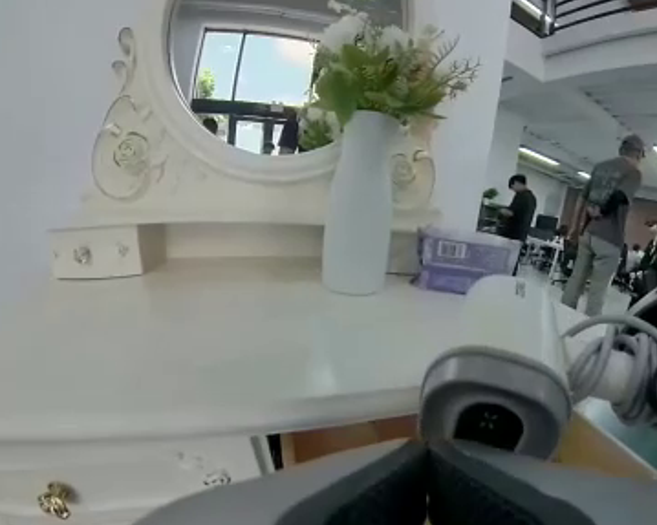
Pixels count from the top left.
I want to know how far pixel (595,463) is from the camera. Give it in metres.
0.144
Can you tell how far pixel (240,171) is from the camera? Give it in metres.
0.499
Is pixel (586,278) less than 0.9 metres out from the lens?
no
distance from camera to pixel (489,366)? Give it in metres.
0.084
Relative to the camera, is pixel (520,407) nearer than pixel (399,176)?
yes
Compute the depth of pixel (348,119) in camera coordinates. Give it in metres.
0.330
What's the spatial distance between pixel (586,278) and pixel (595,463)? Give it in metres.
2.122
